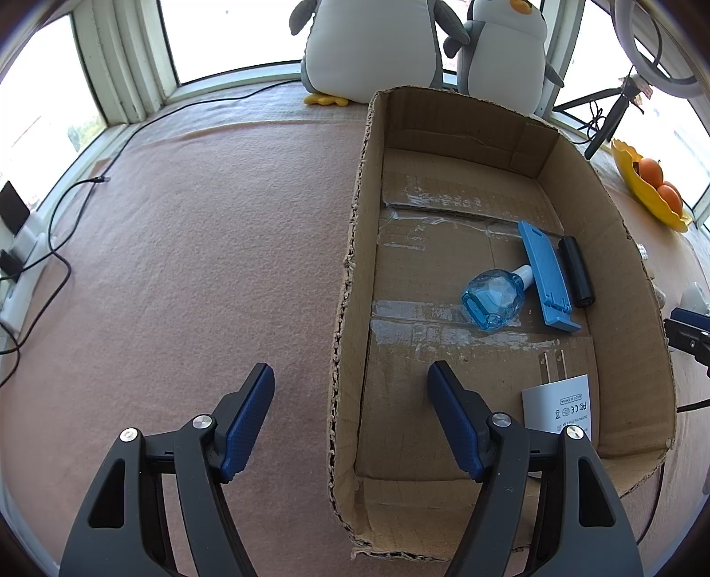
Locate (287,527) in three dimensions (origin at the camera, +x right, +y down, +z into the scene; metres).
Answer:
(-0.029, 0.108, 0.091)

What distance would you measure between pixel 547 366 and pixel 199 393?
190 mm

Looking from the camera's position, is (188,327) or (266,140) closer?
(188,327)

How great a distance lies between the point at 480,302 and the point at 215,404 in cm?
14.4

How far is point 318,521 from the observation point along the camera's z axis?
0.306ft

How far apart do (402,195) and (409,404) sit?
134 millimetres

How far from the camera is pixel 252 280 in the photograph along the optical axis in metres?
0.15

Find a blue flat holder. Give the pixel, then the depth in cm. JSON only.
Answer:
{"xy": [548, 277], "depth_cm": 13.6}

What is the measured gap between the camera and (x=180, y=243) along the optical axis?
16.7cm

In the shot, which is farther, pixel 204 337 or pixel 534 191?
pixel 534 191

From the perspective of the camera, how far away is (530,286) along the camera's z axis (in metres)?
0.14

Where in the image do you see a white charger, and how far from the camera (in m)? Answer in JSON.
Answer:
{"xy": [559, 408], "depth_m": 0.088}

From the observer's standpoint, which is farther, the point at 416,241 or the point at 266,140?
the point at 266,140

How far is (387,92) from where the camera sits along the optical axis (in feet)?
0.53

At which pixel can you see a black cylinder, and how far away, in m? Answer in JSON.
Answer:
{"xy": [577, 270], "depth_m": 0.138}

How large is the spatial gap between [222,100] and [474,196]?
1.277ft

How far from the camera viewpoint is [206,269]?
0.16m

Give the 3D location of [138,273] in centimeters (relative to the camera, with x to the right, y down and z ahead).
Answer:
(-15.5, -1.6, 15.6)

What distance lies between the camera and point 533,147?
0.17 metres

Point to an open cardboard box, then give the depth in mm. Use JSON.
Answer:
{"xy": [350, 266], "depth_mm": 80}

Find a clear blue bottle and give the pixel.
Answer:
(493, 302)

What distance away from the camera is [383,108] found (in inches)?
6.69
